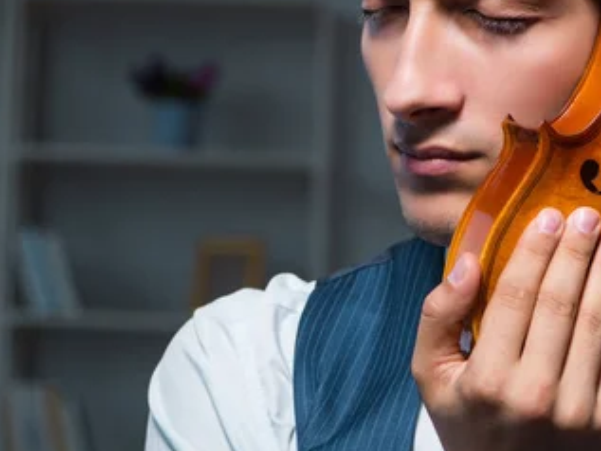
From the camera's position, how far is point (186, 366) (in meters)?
1.29

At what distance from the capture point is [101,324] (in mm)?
4732

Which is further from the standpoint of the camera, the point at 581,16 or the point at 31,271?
the point at 31,271

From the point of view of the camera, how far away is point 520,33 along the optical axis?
111 cm

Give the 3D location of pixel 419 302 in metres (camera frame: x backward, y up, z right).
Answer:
(-1.27, -0.06, 0.10)

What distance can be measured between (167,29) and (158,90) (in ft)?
1.16

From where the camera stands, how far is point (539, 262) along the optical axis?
923mm

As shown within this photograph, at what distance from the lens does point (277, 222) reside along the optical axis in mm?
5106

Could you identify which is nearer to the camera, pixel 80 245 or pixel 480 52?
pixel 480 52

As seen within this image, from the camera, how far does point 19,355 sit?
5006mm

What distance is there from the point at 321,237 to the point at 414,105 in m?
3.75

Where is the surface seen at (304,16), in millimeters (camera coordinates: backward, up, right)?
(-5062, 703, 13)

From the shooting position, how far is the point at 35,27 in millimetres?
5136

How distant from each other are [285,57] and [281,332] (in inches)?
155

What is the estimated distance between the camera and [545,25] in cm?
111

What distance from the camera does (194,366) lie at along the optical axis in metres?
1.28

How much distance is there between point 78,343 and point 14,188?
0.65m

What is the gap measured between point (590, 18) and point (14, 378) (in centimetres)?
406

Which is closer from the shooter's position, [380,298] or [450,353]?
[450,353]

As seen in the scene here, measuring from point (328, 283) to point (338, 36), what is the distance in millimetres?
3893

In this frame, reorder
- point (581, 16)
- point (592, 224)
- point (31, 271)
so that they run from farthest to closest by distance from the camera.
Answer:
point (31, 271), point (581, 16), point (592, 224)

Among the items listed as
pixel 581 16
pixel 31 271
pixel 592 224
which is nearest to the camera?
pixel 592 224

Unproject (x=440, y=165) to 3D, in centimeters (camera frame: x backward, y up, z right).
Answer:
(-111, 4, 10)
